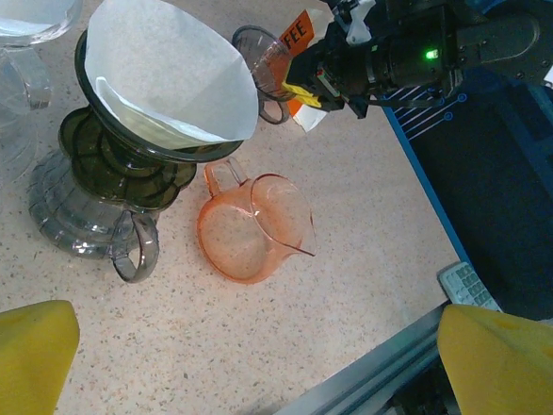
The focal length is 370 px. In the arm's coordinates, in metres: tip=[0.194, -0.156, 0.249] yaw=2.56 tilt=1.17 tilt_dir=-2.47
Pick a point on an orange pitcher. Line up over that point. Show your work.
Orange pitcher: pixel (242, 250)
Spot straight below the gripper: (55, 389)
Error right in the picture: about 0.150 m
Error up in the picture: about 0.145 m
Picture right, in the arm's axes = (cos(yaw), sin(yaw)) = (cos(2.56), sin(2.56)) = (-0.836, 0.549)
Picture up, in the arm's axes = (-sin(yaw), cos(yaw)) = (-0.549, -0.836)
Move = error right * picture right + error up * picture up = 0.150 * (-0.836, 0.549) + 0.145 * (-0.549, -0.836) = (-0.205, -0.039) m
Target = tip + move = (0.194, -0.156) + (-0.205, -0.039) = (-0.011, -0.195) m
Distance to move = sqrt((-0.205)^2 + (-0.039)^2) = 0.209 m
Lined up before moving (within 0.02 m)? 0.209 >= 0.02, so no
